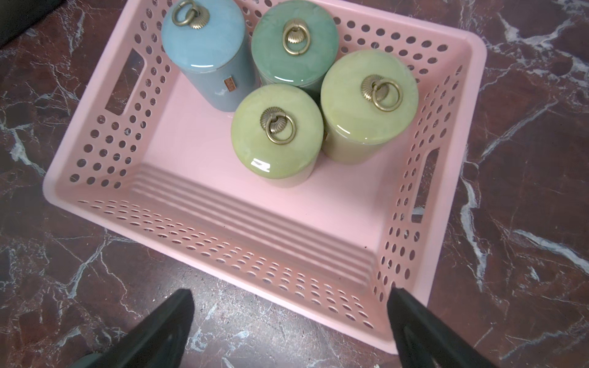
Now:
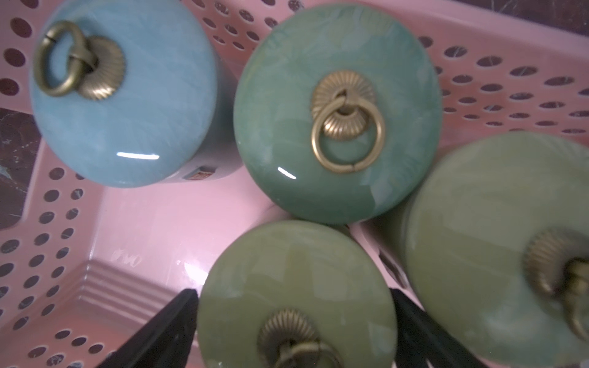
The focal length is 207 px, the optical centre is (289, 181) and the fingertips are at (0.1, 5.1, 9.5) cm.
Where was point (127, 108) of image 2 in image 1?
[207, 33]
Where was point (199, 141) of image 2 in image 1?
[235, 52]
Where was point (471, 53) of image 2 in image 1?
[357, 25]
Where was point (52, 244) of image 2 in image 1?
[130, 139]
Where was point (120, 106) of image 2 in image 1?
[205, 32]
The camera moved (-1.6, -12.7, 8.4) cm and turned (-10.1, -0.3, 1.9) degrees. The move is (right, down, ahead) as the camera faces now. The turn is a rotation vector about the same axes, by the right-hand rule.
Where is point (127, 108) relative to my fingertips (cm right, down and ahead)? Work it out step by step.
In image 1: (207, 33)
Lens distortion: small, but non-square pixels can throw off triangulation
Estimated depth ~ 7.7 cm
Right of the camera ~ -6.0 cm
Down from the camera ~ -2.5 cm
From the fingertips = (right, down, depth) - fingertips = (-6.0, -2.5, 7.7) - (0.1, 5.1, 9.5) = (-6.1, -7.6, -1.8) cm
Is that point where the fingertips would close? no
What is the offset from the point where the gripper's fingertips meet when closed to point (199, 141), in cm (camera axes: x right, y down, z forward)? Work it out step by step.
In image 1: (235, 52)
Lens distortion: small, but non-square pixels can throw off triangulation
Estimated depth ~ 8.5 cm
Right of the camera ~ -3.7 cm
Down from the camera ~ -1.5 cm
From the fingertips = (right, down, depth) - fingertips = (-3.7, -1.5, 8.5) - (0.1, 5.1, 9.5) = (-3.8, -6.6, -1.0) cm
Is that point where the fingertips would close? no
